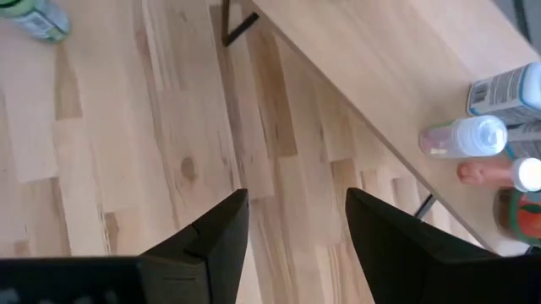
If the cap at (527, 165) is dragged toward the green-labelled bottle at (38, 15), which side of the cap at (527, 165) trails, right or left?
Right.
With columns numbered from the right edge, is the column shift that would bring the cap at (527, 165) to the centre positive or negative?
Positive.
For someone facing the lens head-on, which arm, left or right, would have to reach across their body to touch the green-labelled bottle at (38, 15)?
Left.
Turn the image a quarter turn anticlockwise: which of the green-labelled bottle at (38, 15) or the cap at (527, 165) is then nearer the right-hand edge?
The cap.
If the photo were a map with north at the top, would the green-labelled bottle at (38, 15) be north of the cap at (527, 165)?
Yes.
